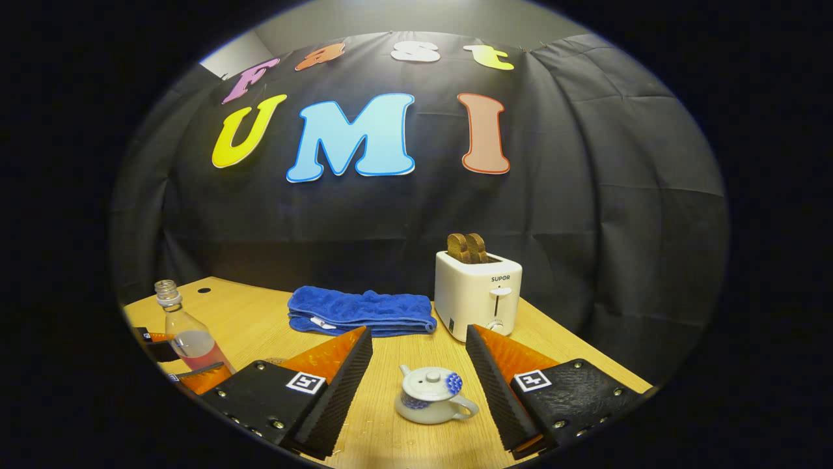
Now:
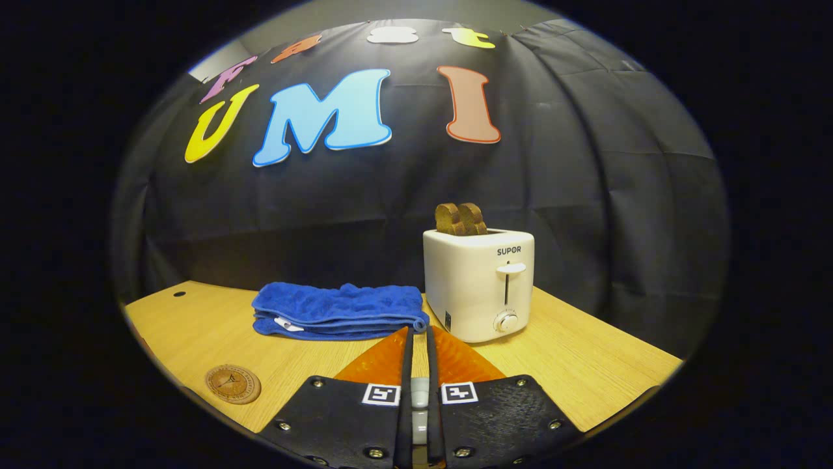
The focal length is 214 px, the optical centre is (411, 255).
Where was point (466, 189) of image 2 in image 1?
[476, 215]
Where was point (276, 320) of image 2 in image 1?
[312, 320]
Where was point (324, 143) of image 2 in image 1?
[354, 168]
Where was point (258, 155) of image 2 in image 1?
[292, 171]
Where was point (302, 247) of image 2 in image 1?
[331, 257]
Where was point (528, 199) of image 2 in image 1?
[529, 225]
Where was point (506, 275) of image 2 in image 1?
[497, 295]
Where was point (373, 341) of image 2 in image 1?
[392, 338]
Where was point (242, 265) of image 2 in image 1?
[271, 268]
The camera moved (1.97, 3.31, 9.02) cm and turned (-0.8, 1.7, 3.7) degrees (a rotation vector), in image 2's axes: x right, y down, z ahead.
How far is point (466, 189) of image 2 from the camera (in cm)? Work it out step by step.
In image 1: (476, 215)
Lens distortion: too large to triangulate
Estimated depth ≈ 45.7 cm
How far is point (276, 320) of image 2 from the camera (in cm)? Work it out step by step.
In image 1: (312, 320)
Lens distortion: too large to triangulate
Estimated depth ≈ 28.1 cm
